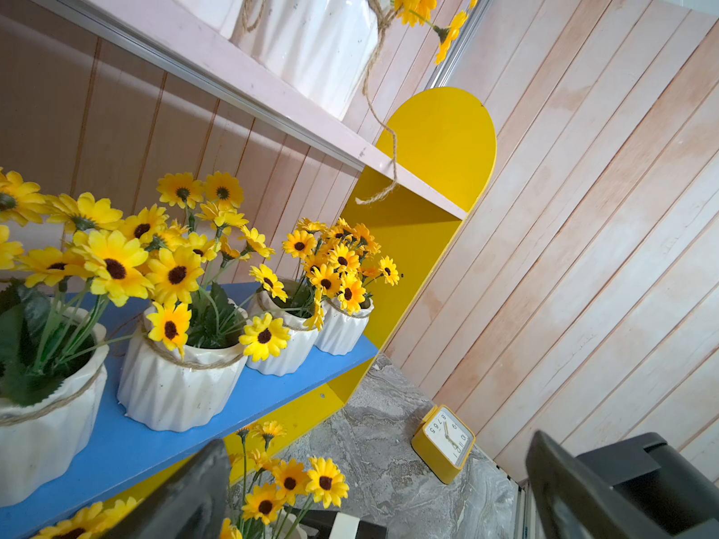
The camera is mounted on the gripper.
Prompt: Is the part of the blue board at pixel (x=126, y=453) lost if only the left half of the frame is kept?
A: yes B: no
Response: B

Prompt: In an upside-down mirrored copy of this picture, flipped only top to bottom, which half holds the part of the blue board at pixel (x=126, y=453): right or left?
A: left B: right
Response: A

